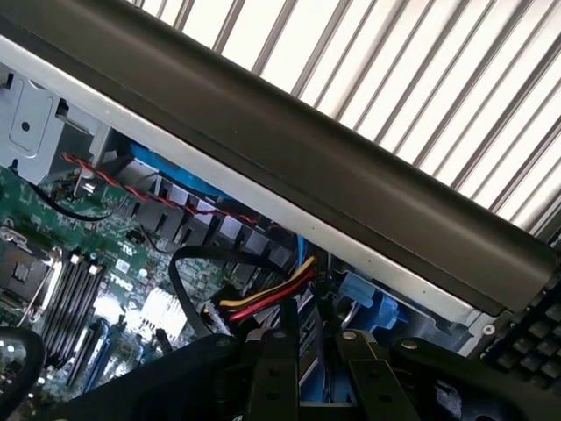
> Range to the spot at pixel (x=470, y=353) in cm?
Approx. 15.8 cm.
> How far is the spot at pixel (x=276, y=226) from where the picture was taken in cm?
Approx. 22.1 cm.
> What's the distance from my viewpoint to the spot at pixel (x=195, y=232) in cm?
Approx. 24.4 cm.
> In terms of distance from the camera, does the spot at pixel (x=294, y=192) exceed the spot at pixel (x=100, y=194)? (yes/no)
No.
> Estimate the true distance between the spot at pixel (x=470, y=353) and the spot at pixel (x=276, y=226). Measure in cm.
Approx. 12.4 cm.
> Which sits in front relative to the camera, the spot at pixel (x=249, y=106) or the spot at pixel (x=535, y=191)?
The spot at pixel (x=249, y=106).
